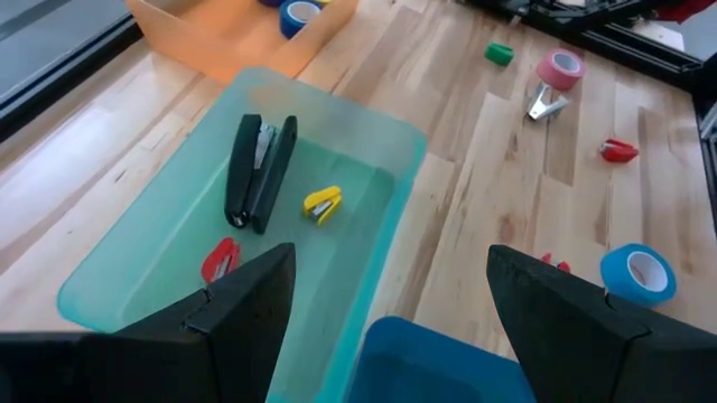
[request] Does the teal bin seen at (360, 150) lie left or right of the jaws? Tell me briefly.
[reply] Left, I think.
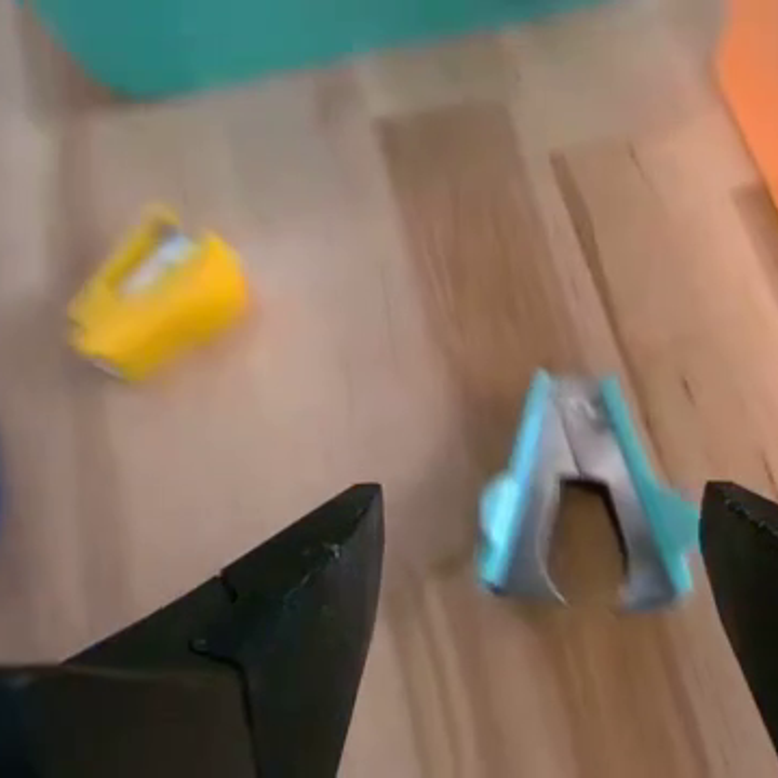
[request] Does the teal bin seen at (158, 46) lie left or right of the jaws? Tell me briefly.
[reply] Left, I think.
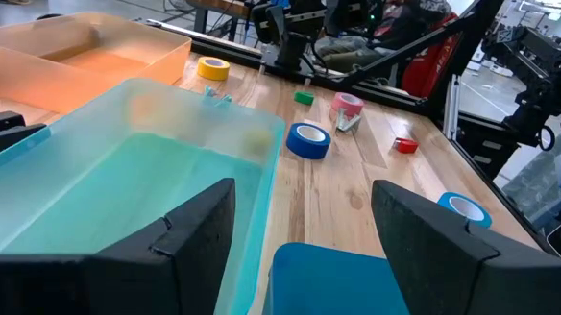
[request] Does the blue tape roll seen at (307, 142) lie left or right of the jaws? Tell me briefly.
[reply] Right, I think.
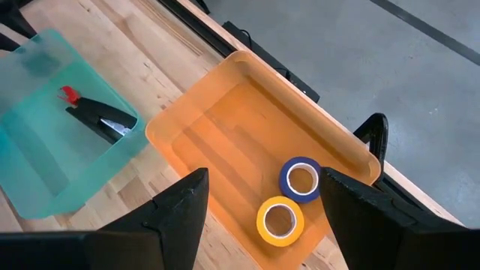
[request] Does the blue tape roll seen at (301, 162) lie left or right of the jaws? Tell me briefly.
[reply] Right, I think.
